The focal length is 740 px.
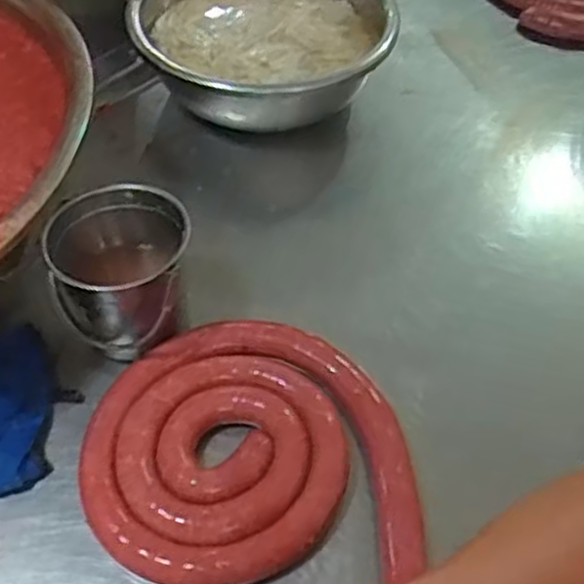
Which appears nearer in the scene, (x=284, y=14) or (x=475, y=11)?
(x=284, y=14)

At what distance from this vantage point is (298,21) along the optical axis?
1.016 metres

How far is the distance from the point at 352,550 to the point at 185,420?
0.608 feet

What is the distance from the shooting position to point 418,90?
3.419 ft

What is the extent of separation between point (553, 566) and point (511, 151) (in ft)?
2.174

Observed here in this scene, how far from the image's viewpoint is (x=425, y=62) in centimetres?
108.3

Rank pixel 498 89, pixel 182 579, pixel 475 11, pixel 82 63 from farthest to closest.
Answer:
pixel 475 11 > pixel 498 89 > pixel 82 63 > pixel 182 579

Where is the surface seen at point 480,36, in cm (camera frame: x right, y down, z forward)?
(29.1, -39.3, 113.7)

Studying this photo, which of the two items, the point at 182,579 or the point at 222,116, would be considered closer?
the point at 182,579

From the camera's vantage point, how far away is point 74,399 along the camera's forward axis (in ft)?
2.415

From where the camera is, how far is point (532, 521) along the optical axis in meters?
0.439

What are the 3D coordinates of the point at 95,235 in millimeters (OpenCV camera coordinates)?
(-192, -55, 734)

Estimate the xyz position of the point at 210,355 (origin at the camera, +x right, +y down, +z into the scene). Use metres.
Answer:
(-0.079, 0.063, 0.727)

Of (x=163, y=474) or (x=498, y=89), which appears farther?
(x=498, y=89)

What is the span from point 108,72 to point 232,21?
0.179 meters

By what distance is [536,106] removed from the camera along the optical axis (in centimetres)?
104.5

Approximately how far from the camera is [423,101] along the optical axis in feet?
3.368

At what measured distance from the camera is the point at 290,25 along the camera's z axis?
101.6cm

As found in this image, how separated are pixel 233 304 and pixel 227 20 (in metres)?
0.410

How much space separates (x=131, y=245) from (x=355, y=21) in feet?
1.568

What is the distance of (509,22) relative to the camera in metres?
1.174

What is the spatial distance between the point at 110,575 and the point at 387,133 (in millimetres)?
630

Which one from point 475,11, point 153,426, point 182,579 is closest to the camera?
point 182,579
